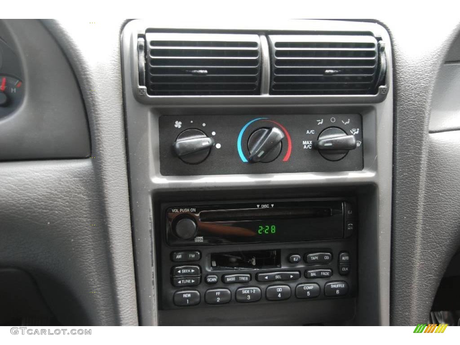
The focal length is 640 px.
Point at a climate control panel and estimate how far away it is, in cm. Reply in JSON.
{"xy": [259, 144], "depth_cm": 58.4}
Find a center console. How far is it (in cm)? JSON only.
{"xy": [260, 172], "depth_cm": 59.9}
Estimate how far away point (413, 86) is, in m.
0.60
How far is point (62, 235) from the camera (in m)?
0.57
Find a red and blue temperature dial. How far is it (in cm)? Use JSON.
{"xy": [262, 152], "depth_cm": 58.0}
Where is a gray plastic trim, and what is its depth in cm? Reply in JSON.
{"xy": [269, 183], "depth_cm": 59.6}
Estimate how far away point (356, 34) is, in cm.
59.4
